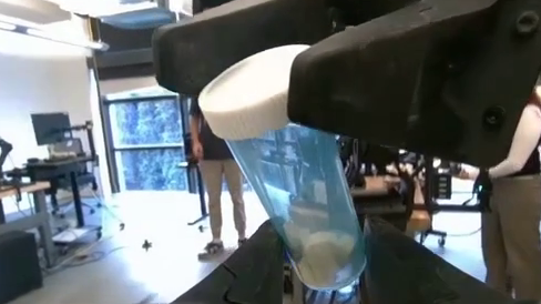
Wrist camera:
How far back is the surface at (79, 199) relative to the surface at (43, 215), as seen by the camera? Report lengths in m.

0.68 metres

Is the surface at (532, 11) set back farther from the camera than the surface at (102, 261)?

no

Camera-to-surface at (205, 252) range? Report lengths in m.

3.47 metres

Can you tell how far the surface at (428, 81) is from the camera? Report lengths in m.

0.08 metres

